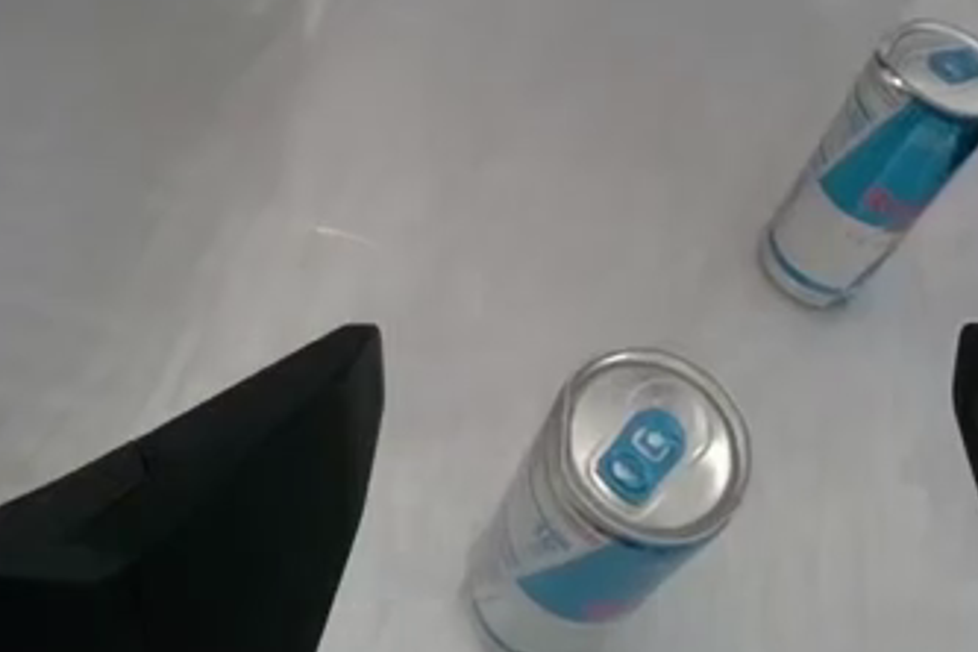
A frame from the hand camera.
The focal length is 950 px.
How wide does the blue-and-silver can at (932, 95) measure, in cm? 4.8
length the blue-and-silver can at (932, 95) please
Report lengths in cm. 13.6
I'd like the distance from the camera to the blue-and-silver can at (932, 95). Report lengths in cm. 34.2
